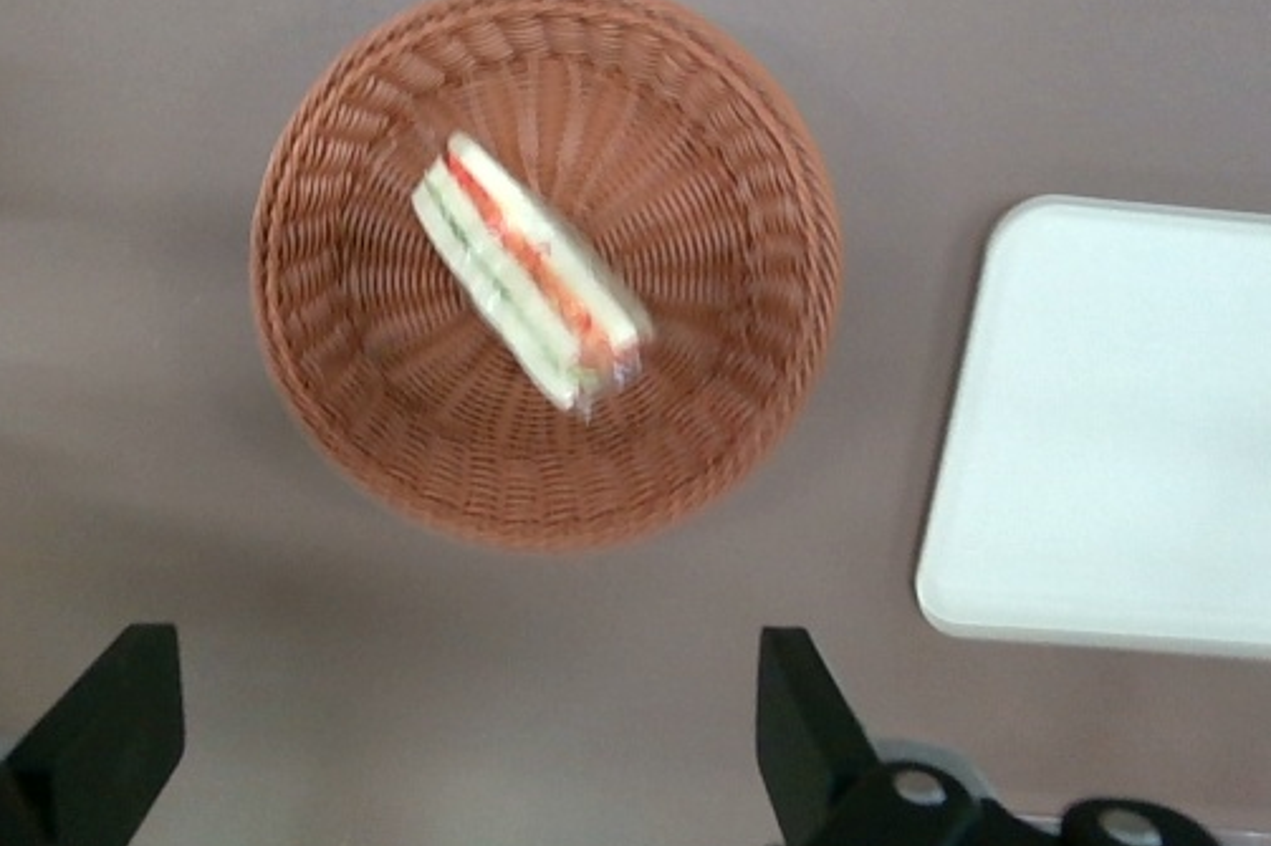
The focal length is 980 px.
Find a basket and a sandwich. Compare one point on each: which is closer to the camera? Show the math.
Basket: pixel (344, 392), depth ≈ 53.0 cm
Sandwich: pixel (531, 271), depth ≈ 44.9 cm
Compare the depths: 44.9 < 53.0
Closer to the camera: sandwich
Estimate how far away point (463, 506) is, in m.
0.54
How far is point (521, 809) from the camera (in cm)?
64.3
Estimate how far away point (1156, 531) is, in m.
0.59
